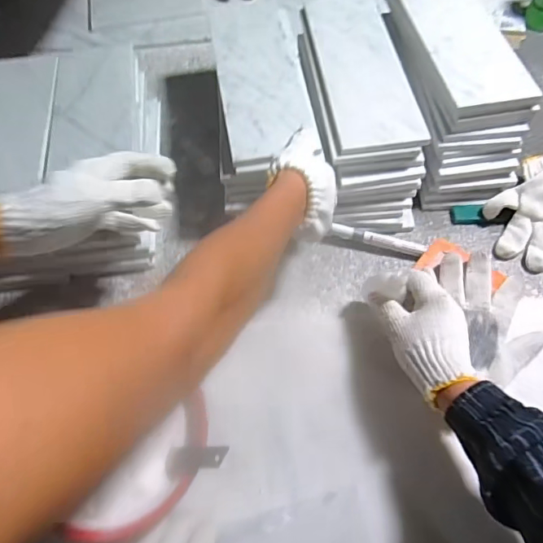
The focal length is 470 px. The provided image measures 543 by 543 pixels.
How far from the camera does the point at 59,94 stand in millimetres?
624

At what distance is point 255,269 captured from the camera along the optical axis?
1.023ft

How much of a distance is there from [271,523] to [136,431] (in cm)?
27.1

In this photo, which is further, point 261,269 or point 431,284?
point 431,284

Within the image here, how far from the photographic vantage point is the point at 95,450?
0.651 ft

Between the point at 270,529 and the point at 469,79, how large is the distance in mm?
524

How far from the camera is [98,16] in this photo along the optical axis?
0.845 meters

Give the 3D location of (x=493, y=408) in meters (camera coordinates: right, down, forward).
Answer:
(0.178, 0.109, 0.377)

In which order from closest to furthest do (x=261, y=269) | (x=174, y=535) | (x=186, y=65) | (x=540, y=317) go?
1. (x=261, y=269)
2. (x=174, y=535)
3. (x=540, y=317)
4. (x=186, y=65)

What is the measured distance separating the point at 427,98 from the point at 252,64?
23.0 centimetres

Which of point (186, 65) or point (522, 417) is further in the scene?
point (186, 65)

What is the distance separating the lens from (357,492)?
0.451m

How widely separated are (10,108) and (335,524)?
61.6cm

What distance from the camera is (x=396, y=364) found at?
0.508 m

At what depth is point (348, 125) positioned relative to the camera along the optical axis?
21.49 inches

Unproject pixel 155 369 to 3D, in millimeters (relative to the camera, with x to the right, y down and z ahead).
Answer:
(-55, 46, 230)

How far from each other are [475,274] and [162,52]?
64.7cm

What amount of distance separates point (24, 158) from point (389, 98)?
441 mm

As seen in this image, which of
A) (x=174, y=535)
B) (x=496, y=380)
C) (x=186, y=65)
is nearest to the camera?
(x=174, y=535)

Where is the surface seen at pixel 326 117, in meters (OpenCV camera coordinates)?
(0.067, -0.188, 0.572)

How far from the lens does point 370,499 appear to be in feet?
1.465

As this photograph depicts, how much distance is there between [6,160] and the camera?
1.858ft

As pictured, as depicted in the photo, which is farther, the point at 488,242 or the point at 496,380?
the point at 488,242
